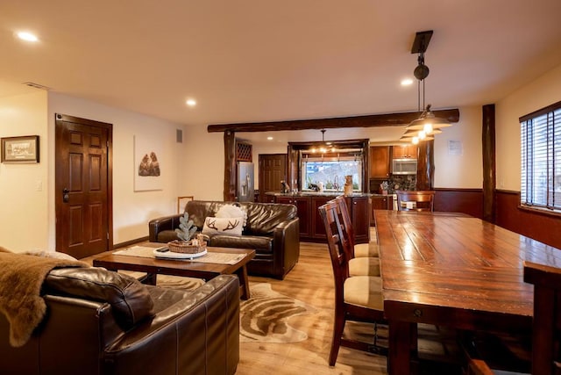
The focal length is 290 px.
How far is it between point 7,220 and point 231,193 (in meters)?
3.55

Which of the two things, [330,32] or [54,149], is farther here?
[54,149]

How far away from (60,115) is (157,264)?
305 centimetres

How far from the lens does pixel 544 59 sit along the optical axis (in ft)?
9.35

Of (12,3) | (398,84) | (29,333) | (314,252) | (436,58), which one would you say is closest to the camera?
(29,333)

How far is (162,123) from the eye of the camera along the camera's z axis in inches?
231

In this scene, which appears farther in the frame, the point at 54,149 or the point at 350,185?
the point at 350,185

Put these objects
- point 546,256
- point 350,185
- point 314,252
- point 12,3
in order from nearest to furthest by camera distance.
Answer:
point 546,256
point 12,3
point 314,252
point 350,185

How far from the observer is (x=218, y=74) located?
328 cm

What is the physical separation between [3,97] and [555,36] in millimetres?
6472

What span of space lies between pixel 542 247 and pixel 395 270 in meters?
1.14

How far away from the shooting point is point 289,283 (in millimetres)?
3320

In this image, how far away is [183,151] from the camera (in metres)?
6.54

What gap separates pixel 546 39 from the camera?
244 cm

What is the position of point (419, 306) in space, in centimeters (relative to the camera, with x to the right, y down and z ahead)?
(47, 40, 97)

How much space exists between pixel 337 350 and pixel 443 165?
4.17m

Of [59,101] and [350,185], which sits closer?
[59,101]

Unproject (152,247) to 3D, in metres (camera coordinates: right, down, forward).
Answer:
(-1.34, 0.63, 3.04)

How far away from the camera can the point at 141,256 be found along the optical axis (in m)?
2.68

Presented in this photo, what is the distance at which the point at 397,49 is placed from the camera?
2621mm

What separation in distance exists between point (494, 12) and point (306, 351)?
8.95ft

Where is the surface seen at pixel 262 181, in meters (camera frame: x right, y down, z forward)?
(-0.58, -0.20, 9.31)

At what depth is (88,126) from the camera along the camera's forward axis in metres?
4.40
